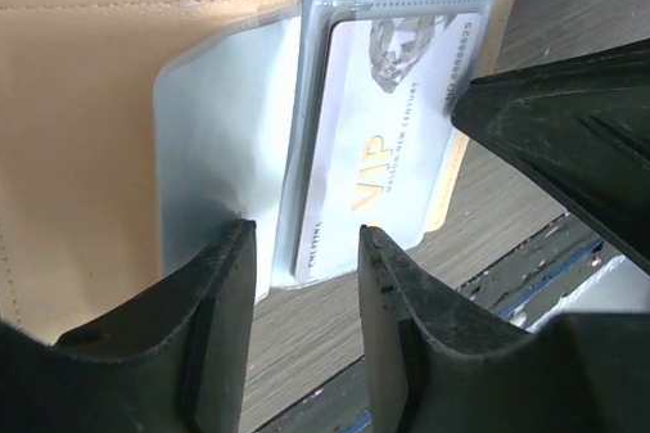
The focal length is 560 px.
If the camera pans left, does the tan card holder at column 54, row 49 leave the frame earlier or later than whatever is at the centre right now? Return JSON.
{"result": "later"}
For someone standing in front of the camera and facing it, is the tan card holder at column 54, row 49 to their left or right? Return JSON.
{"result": "right"}
